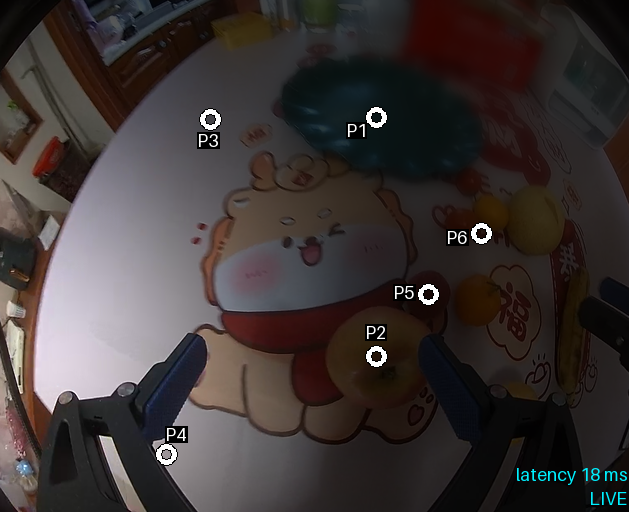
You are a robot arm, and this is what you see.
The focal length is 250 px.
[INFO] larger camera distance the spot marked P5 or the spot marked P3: The spot marked P3
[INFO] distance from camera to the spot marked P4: 0.140 m
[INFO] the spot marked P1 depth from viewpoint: 0.250 m
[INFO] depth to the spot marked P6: 0.204 m
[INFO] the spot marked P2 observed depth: 0.120 m
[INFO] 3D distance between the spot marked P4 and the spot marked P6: 0.352 m
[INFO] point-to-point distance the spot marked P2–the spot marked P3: 0.321 m
